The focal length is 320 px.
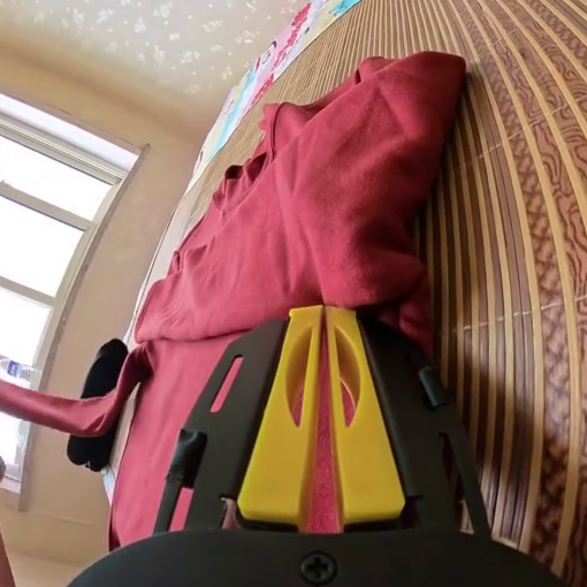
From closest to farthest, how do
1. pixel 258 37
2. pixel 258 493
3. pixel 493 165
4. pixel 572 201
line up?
pixel 258 493 < pixel 572 201 < pixel 493 165 < pixel 258 37

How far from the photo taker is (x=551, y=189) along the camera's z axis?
0.372 ft

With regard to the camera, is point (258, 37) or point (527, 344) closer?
point (527, 344)

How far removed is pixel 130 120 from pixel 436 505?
8.302 feet

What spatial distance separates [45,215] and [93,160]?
19.56 inches

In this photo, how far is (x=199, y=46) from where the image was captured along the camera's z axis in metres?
1.514

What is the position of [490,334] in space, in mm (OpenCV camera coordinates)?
(83, 16, 120)

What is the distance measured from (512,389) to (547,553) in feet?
0.207

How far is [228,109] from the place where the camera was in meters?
1.471

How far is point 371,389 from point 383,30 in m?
0.466

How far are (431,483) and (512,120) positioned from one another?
0.190 metres

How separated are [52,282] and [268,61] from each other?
5.558 ft

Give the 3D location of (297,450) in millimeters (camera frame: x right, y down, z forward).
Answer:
(1, 37, 70)

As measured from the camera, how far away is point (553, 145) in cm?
11.8

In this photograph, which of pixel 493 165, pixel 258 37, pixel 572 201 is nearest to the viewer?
pixel 572 201

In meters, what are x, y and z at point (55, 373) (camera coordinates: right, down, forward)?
(-1.298, 0.401, 1.464)

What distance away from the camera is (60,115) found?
1678 mm

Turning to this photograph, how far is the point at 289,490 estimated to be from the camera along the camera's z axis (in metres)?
0.062

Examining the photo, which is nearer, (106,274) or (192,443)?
(192,443)

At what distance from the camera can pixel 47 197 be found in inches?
69.80

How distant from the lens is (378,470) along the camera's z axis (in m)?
0.064

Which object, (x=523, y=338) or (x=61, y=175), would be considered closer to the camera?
(x=523, y=338)

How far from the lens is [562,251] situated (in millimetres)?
102
